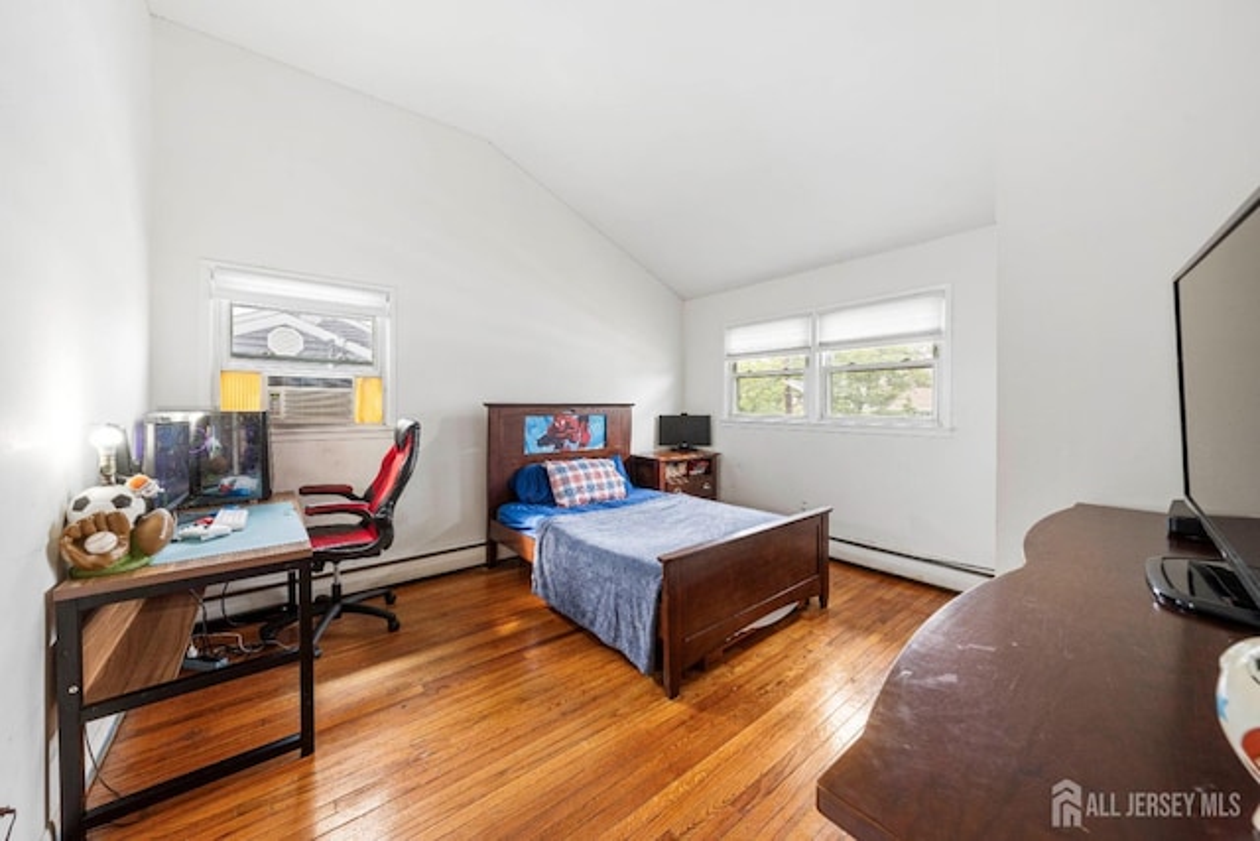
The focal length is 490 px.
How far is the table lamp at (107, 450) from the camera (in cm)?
173.9
